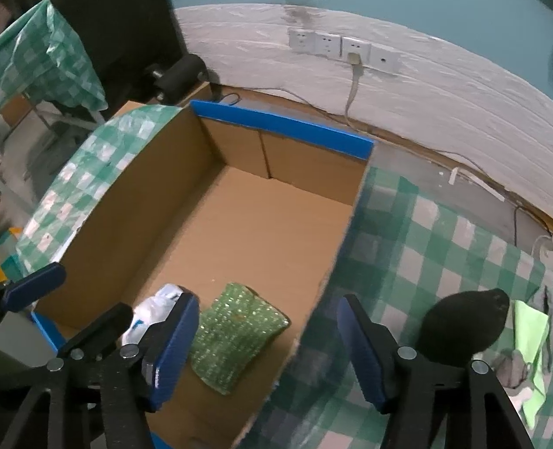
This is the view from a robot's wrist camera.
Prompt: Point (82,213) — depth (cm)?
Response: 38.0 centimeters.

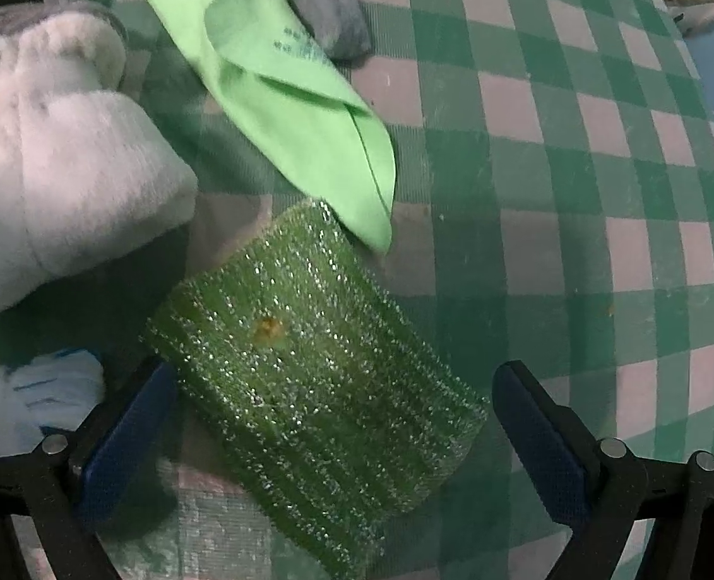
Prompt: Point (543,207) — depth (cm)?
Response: 15.3 centimeters.

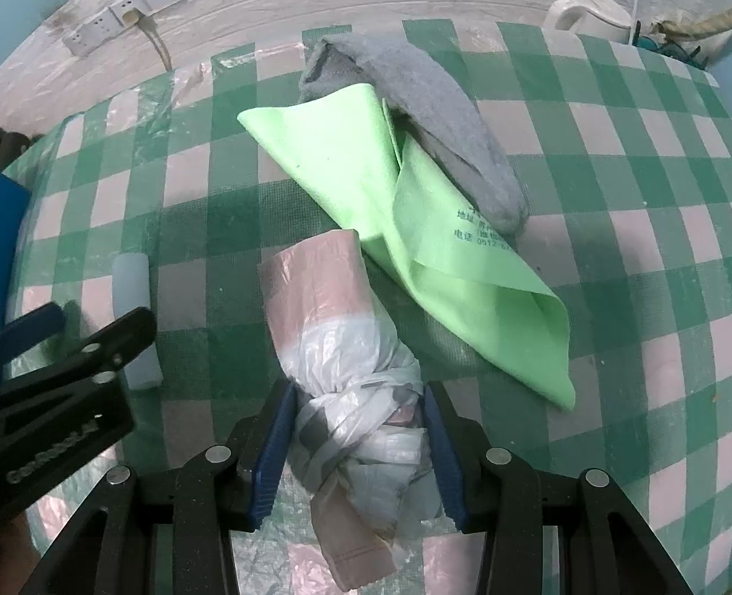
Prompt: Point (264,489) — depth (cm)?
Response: 7.1 centimeters.

